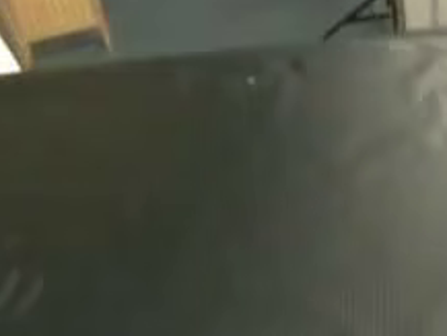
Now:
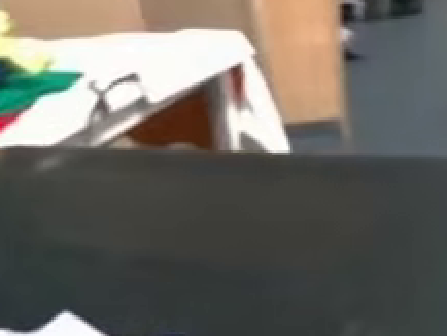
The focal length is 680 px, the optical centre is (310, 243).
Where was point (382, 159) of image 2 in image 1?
[68, 71]
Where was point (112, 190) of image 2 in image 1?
out of view
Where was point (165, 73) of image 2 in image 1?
out of view
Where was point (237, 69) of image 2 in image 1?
out of view
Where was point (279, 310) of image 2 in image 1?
out of view
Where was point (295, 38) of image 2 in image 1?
out of view
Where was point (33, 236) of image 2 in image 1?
out of view
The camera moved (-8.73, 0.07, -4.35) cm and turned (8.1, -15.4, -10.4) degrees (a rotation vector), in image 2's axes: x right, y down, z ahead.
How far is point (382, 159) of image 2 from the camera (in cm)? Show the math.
Same point in image 1: (68, 71)
Lens distortion: small
Without the rotation = (68, 71) rotated by (-8.1, 15.4, 10.4) degrees = (287, 155)
Parallax in x = 287 - 382 = -95 px
Pixels from centre = 287 - 310 = -23 px
Depth = (focal length * move right - pixels from centre * move ahead) / parallax = (680 * (-8.73) - (-23) * (-4.35)) / (-95) = (-5936.4 - 100.05) / (-95) = -6036.45 / (-95) = 63.5 cm
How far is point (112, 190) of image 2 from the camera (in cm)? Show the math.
Same point in image 1: out of view, so can't triangulate
Depth by eye ~ 66.6 cm
